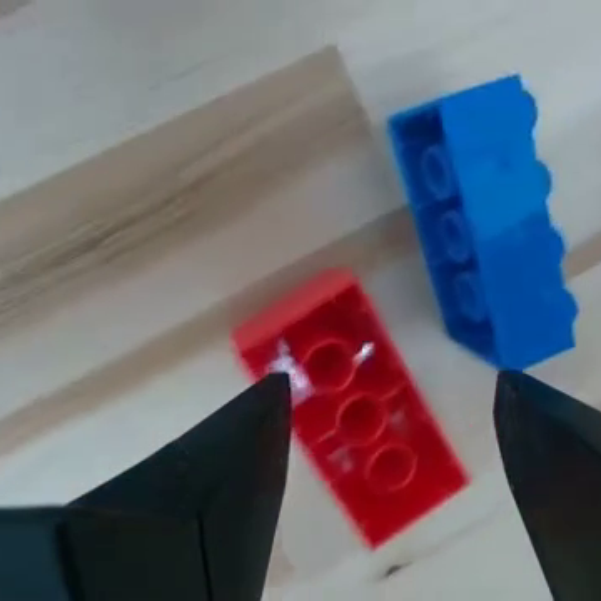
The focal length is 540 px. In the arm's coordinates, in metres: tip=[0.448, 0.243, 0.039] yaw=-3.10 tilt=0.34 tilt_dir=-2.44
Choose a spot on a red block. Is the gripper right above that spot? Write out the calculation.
Red block: pixel (366, 428)
Where the gripper would land: (367, 370)
Gap right in the image ≈ 0.000 m
Gap up in the image ≈ -0.014 m
Image right, in the arm's axes = (cos(yaw), sin(yaw)) = (cos(-3.10), sin(-3.10)) = (-0.999, -0.042)
Image up, in the arm's axes = (-sin(yaw), cos(yaw)) = (0.042, -0.999)
Move = gap right · image right + gap up · image up = 0.000 · (-0.999, -0.042) + (-0.014) · (0.042, -0.999) = (-0.001, 0.014) m
Goal = tip + move = (0.448, 0.243) + (-0.001, 0.014) = (0.447, 0.257) m
Distance to move = √((-0.001)² + 0.014²) = 0.014 m
Lined up (within 0.02 m)? 0.014 < 0.02, so yes
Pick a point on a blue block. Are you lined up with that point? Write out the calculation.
Blue block: pixel (474, 172)
Where the gripper would land: (367, 370)
Gap right in the image ≈ 0.019 m
Gap up in the image ≈ 0.044 m
Image right, in the arm's axes = (cos(yaw), sin(yaw)) = (cos(-3.10), sin(-3.10)) = (-0.999, -0.042)
Image up, in the arm's axes = (-sin(yaw), cos(yaw)) = (0.042, -0.999)
Move = gap right · image right + gap up · image up = 0.019 · (-0.999, -0.042) + 0.044 · (0.042, -0.999) = (-0.017, -0.045) m
Goal = tip + move = (0.448, 0.243) + (-0.017, -0.045) = (0.431, 0.198) m
Distance to move = √((-0.017)² + (-0.045)²) = 0.048 m
Lined up (within 0.02 m)? 0.048 ≥ 0.02, so no
